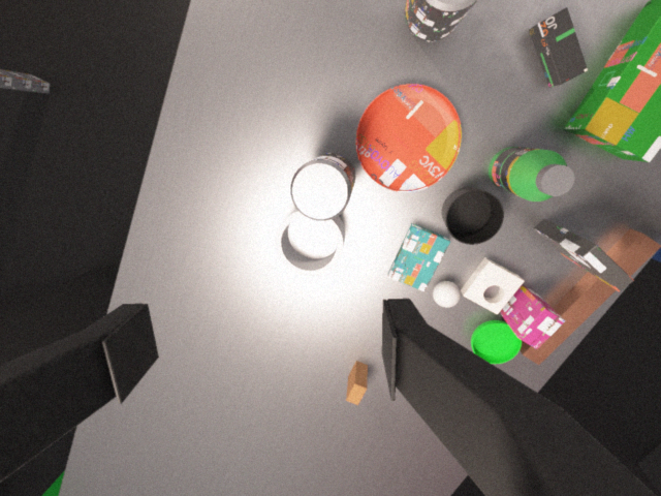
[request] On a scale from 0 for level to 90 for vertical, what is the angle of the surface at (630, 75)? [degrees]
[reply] 0°
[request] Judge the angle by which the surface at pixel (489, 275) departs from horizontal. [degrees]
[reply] 0°
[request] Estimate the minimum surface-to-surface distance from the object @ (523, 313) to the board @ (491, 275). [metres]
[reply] 0.007 metres
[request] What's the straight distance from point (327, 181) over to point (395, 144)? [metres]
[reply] 0.145 metres
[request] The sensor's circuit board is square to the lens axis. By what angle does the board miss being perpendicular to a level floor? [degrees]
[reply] 71°
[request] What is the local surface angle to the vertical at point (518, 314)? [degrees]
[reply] 0°
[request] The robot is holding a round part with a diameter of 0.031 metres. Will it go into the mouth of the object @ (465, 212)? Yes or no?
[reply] Yes
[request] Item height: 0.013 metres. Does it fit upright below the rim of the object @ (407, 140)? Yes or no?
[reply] No
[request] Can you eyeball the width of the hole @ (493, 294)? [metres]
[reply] 0.028 metres
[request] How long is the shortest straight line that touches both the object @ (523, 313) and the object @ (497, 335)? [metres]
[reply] 0.006 metres
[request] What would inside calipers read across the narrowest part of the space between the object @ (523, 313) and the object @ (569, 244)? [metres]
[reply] 0.063 metres
